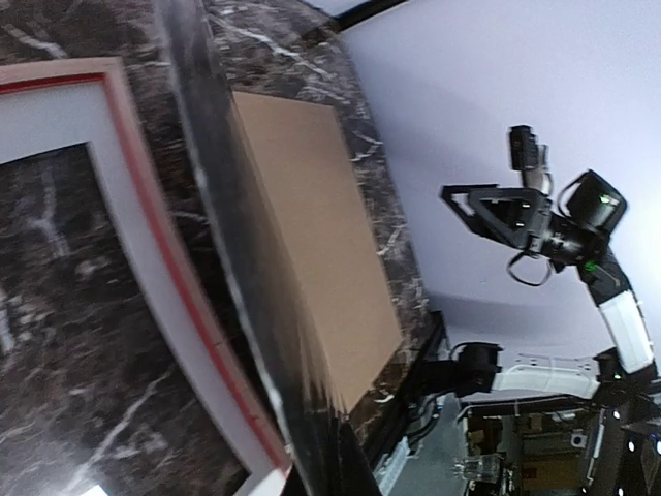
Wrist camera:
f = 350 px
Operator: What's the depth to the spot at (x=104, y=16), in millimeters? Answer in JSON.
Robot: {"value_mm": 229}
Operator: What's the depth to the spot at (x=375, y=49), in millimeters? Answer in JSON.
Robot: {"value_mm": 714}
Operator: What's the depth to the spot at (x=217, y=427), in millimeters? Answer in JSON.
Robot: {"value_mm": 263}
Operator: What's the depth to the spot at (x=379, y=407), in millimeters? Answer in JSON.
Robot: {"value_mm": 485}
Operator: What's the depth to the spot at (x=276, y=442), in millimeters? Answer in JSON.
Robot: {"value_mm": 298}
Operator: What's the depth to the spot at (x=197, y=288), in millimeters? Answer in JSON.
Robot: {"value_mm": 277}
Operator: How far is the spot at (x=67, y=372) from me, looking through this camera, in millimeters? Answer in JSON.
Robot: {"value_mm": 177}
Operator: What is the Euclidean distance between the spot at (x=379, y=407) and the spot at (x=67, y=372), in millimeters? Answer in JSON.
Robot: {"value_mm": 424}
